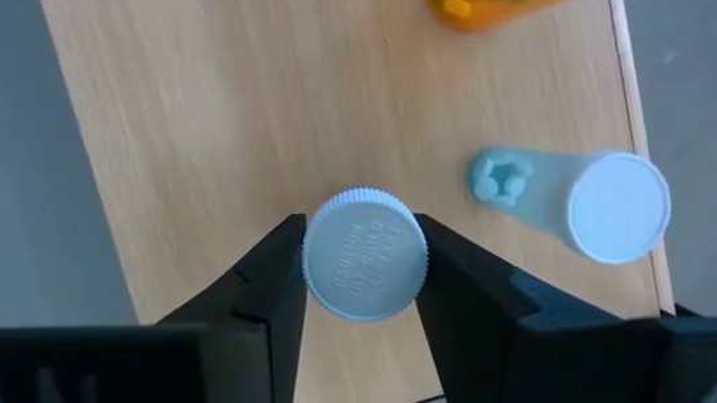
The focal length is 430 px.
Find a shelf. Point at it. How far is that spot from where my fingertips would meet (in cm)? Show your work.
Where the fingertips would meet: at (368, 239), depth ~ 10.9 cm
Shelf: at (238, 101), depth ~ 14.9 cm
Forward = object depth - fingertip depth = 14.9 - 10.9 = 4.0 cm
Right of the fingertips ~ -4.2 cm
Down from the fingertips ~ -4.1 cm
Straight-line distance = sqrt(forward**2 + right**2 + down**2) = sqrt(4.0**2 + (-4.2)**2 + (-4.1)**2) = 7.1 cm
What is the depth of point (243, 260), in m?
0.08
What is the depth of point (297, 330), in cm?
8.4
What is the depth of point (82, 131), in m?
0.15
